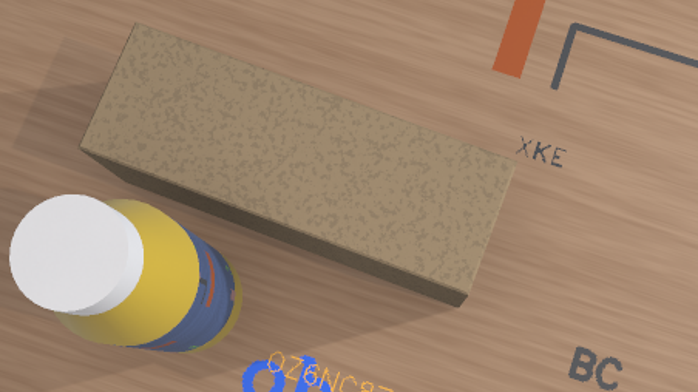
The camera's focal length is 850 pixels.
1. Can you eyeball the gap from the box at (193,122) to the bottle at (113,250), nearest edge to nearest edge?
~1.2 centimeters
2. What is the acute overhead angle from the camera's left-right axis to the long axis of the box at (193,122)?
~22°
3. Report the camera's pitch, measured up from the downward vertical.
~13°
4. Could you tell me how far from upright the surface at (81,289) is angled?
~90°
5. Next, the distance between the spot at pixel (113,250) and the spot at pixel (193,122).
~8.6 centimeters
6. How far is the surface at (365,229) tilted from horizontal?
~0°
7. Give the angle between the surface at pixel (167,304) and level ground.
~71°
